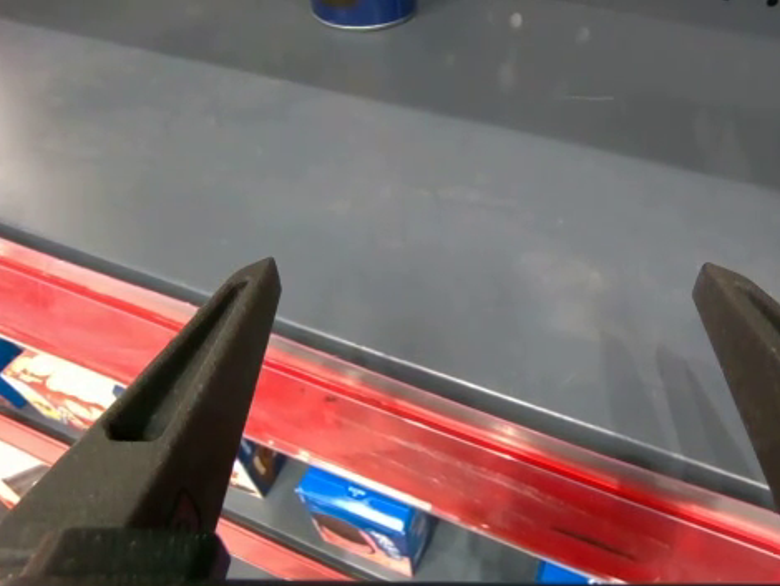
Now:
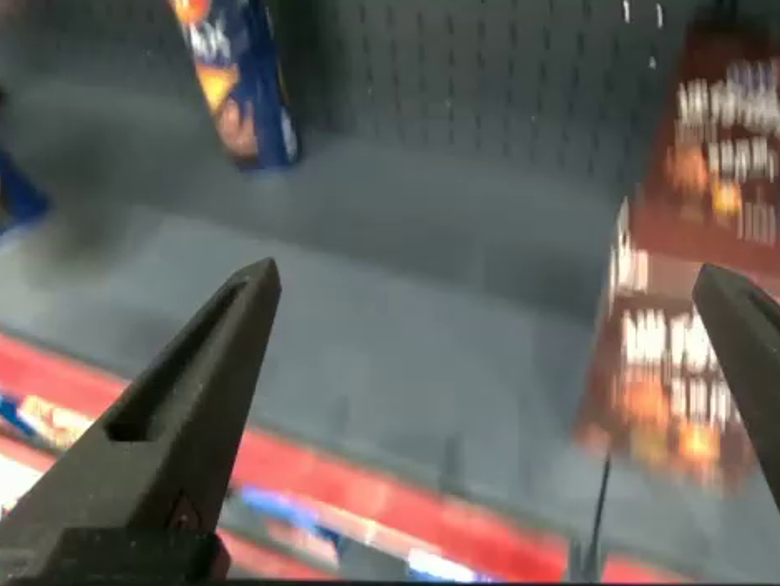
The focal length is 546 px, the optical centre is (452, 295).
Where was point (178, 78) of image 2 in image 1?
out of view
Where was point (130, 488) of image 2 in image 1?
on the gripper
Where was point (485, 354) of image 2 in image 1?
[477, 101]
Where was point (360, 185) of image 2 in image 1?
out of view
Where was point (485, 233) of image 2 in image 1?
out of view
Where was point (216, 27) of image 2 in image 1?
out of view
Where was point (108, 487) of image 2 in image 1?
on the gripper
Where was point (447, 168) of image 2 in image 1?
out of view
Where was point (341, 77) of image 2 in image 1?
out of view
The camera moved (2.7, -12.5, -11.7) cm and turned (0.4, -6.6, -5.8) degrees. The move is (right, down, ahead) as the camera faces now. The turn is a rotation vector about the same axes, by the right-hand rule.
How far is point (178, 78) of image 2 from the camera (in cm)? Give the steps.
In image 1: out of view, so can't triangulate
Estimated depth ≈ 50.3 cm
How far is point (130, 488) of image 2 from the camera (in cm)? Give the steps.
In image 1: it moves with the camera, so can't triangulate
Estimated depth ≈ 6.8 cm
